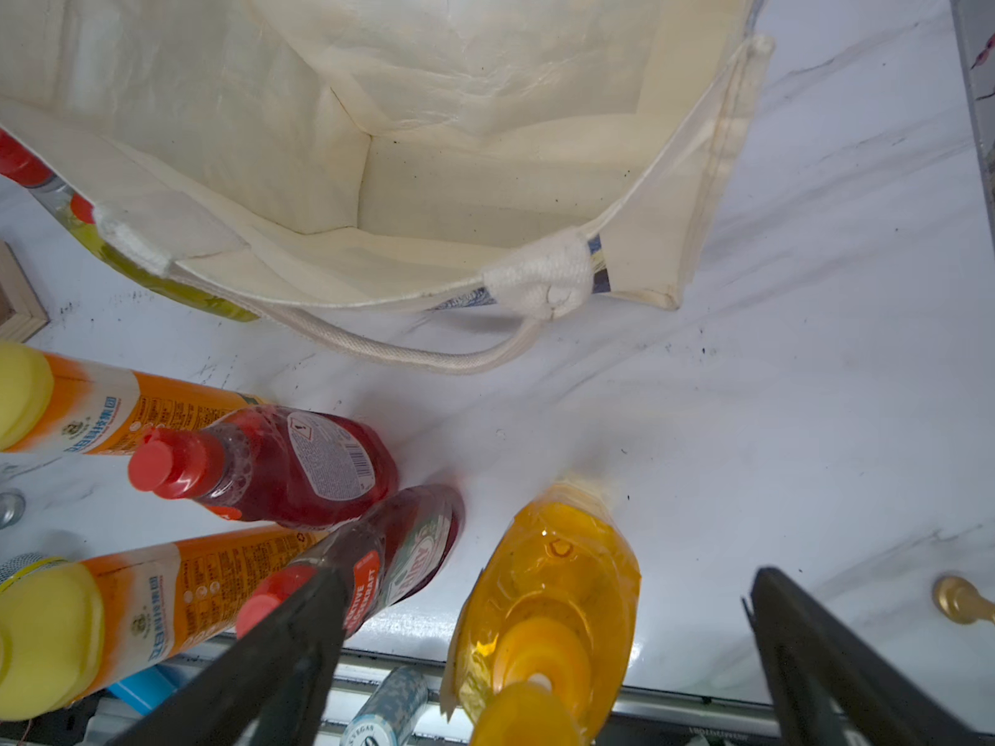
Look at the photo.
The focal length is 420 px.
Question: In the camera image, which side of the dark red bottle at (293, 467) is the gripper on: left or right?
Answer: right

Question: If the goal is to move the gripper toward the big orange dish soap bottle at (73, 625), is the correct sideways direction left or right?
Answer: left

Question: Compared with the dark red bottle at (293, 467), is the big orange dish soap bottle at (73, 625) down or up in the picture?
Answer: down

